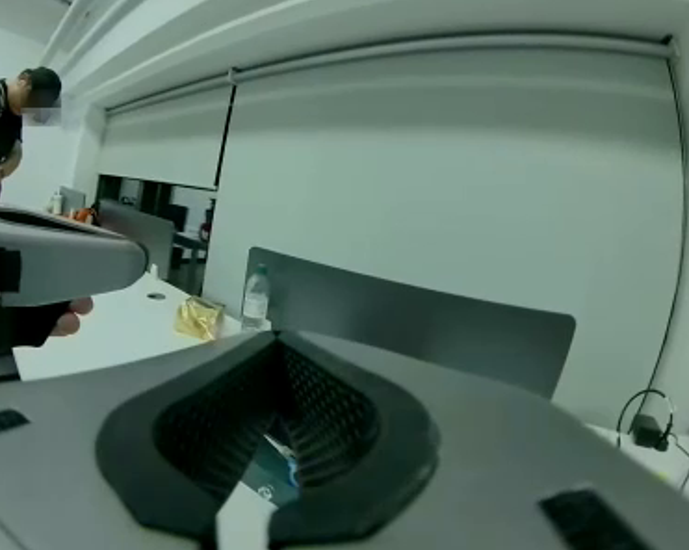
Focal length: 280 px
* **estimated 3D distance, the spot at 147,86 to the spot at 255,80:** 90 centimeters.
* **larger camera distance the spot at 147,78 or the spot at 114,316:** The spot at 147,78.
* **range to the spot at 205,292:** 131 centimeters.
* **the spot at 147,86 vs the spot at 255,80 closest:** The spot at 255,80.
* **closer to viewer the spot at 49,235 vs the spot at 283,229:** The spot at 49,235.
